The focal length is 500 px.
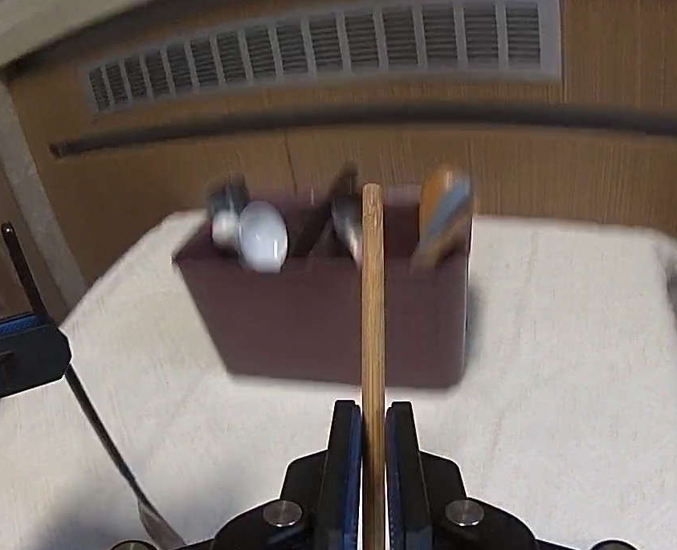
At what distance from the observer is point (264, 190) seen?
581 millimetres

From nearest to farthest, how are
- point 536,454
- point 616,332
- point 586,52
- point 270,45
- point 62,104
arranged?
point 536,454, point 616,332, point 586,52, point 270,45, point 62,104

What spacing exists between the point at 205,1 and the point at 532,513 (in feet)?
1.782

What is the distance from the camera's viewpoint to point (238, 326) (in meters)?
0.326

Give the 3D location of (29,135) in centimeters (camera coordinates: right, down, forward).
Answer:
(-51.9, -23.4, 68.8)

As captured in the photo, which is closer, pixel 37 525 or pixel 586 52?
pixel 37 525

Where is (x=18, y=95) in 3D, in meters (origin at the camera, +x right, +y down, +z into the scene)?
(-0.527, -0.294, 0.647)

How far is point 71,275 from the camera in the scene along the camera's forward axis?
0.826m

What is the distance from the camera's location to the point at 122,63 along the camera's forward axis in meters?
0.544

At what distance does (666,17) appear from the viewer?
0.310 m

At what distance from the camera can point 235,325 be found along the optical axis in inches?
12.85

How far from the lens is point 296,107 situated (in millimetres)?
500

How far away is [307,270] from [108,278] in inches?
13.13

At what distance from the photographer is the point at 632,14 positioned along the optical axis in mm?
322

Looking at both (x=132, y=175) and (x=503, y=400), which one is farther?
(x=132, y=175)

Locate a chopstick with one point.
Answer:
[373, 321]

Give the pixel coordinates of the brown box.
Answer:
[328,321]

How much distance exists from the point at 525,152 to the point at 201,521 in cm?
41.0

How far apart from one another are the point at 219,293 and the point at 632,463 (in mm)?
275
